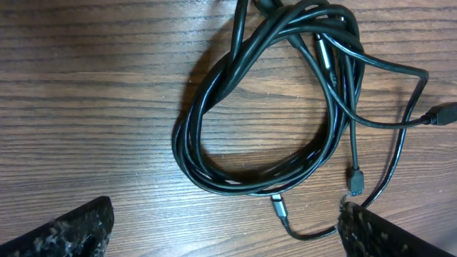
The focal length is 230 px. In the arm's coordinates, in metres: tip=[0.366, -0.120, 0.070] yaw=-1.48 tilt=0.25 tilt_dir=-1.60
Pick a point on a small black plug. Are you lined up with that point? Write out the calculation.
Small black plug: pixel (441, 113)
Where the gripper would land: (203, 137)
Gap right in the picture ≈ 0.190 m
Gap up in the picture ≈ 0.002 m
Picture right, in the arm's axes = (cos(yaw), sin(yaw)) = (cos(-1.48), sin(-1.48)) = (0.091, -0.996)
Picture up, in the arm's axes = (-sin(yaw), cos(yaw)) = (0.996, 0.091)
Move = gap right × picture right + gap up × picture up = 0.190 × (0.091, -0.996) + 0.002 × (0.996, 0.091) = (0.019, -0.189) m
Target = tip + move = (0.366, -0.120) + (0.019, -0.189) = (0.385, -0.309) m
Distance to move = √(0.019² + (-0.189)²) = 0.190 m
Lined up (within 0.02 m)? 0.190 ≥ 0.02, so no
